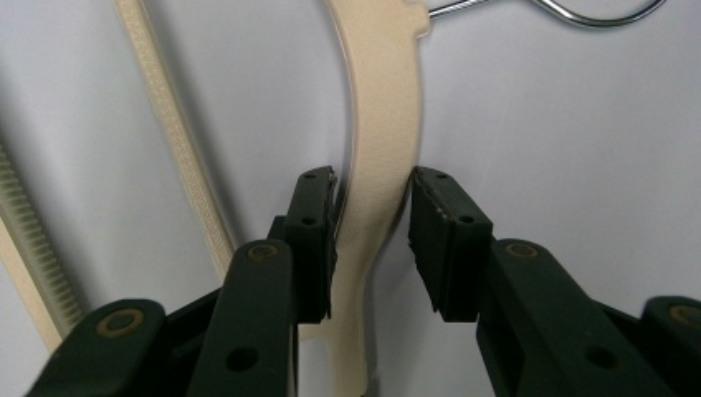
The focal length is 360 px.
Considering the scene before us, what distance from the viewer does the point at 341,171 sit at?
100mm

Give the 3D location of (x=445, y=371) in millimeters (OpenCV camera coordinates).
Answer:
(31, 56, 117)

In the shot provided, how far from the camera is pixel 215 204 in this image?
0.106 meters

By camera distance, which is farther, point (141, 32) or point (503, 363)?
point (141, 32)

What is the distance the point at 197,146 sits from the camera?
10.3cm

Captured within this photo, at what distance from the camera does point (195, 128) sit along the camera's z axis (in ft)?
0.335

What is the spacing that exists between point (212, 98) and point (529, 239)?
10.3cm

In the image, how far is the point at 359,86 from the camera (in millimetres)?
90

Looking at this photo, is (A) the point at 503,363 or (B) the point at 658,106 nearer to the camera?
(A) the point at 503,363

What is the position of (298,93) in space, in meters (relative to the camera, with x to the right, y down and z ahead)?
(-0.015, -0.030, 0.101)

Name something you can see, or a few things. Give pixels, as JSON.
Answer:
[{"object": "matt cream hanger", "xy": [376, 123]}]

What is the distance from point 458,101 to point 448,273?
5.4cm

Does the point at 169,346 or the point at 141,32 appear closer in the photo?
the point at 169,346

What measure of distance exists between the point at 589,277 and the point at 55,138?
0.544 feet

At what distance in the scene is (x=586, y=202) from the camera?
0.109m

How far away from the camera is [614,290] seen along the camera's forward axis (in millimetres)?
114

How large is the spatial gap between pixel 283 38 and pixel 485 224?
0.073m

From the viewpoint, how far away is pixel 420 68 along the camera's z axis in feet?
0.317
